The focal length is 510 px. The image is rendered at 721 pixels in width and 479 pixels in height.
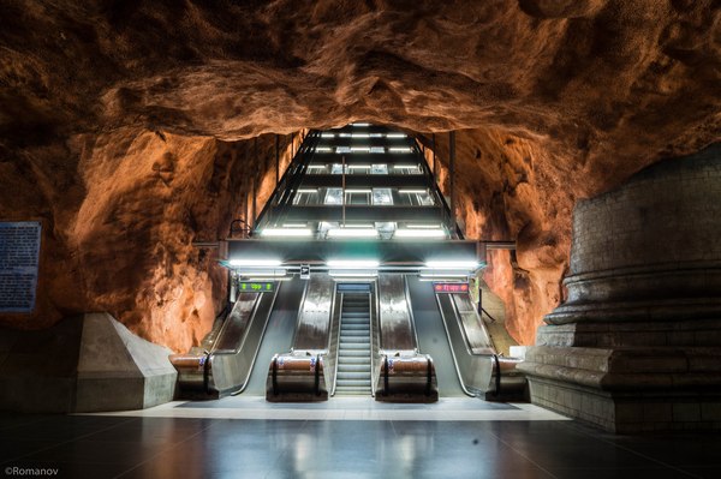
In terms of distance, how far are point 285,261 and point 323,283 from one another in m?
4.09

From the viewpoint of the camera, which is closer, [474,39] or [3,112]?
[474,39]

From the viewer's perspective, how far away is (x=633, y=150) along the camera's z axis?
20.9ft

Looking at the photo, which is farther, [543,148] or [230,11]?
[543,148]

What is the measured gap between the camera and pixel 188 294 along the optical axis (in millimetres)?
10891

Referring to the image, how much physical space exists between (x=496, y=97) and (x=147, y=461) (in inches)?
210

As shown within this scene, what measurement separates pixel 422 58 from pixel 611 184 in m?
3.26

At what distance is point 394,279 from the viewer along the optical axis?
14.2 m

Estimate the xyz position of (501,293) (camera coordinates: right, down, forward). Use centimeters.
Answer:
(395, 151, 1415)

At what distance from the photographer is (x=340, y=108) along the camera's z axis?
6.79 metres

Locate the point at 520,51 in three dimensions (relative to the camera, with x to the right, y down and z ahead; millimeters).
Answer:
(1651, -1942, 5199)

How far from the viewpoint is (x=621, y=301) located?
20.5 feet

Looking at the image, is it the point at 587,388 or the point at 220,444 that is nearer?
the point at 220,444

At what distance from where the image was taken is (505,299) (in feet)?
45.5

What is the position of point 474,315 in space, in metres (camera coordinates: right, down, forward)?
(2.79, 1.86, 12.41)

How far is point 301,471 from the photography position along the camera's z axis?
3.87 m

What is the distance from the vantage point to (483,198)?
540 inches

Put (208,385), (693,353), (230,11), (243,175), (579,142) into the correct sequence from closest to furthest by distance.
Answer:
1. (230,11)
2. (693,353)
3. (579,142)
4. (208,385)
5. (243,175)

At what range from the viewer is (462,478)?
12.1 feet

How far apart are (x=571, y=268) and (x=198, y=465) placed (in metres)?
5.68

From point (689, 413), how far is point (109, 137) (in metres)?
7.64

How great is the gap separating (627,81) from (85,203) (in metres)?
7.02

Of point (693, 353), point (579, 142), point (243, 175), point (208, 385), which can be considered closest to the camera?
point (693, 353)
